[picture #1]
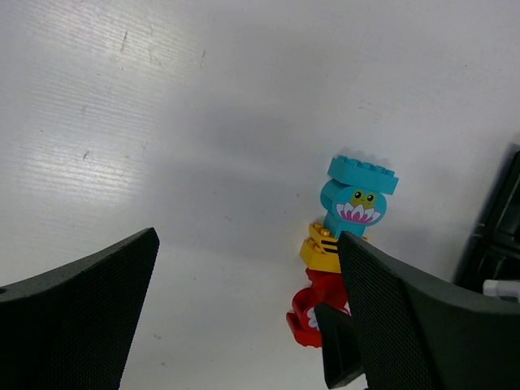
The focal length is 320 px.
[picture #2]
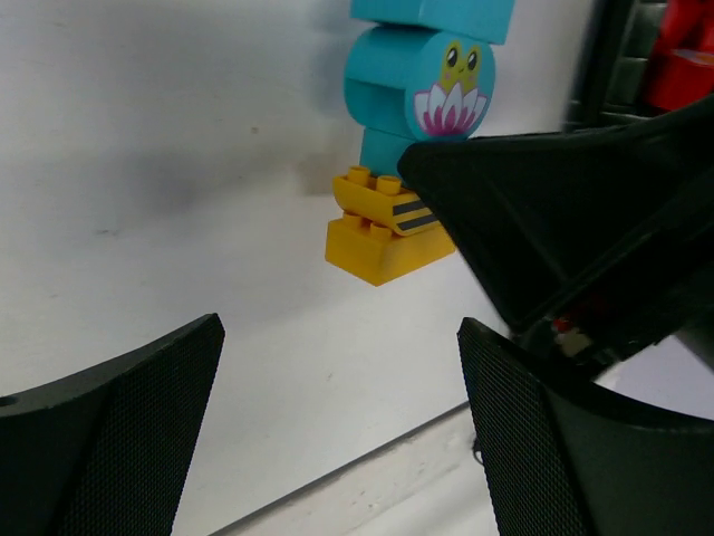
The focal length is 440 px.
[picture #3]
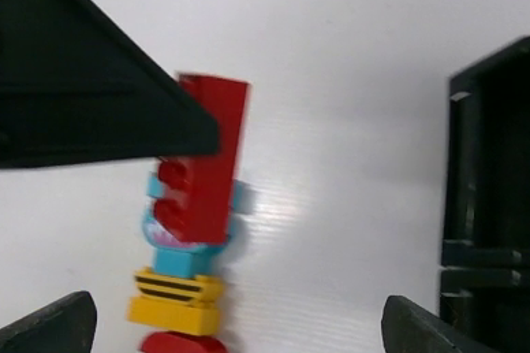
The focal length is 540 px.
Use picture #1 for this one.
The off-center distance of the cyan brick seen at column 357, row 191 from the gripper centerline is 10.1 cm right.
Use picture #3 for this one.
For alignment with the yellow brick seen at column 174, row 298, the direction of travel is left.
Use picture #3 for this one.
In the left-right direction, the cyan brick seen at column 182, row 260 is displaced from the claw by 5.0 cm left.
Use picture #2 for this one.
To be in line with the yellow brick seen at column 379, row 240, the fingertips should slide 1.5 cm right.
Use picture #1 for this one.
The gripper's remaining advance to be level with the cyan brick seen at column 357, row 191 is 12.3 cm.
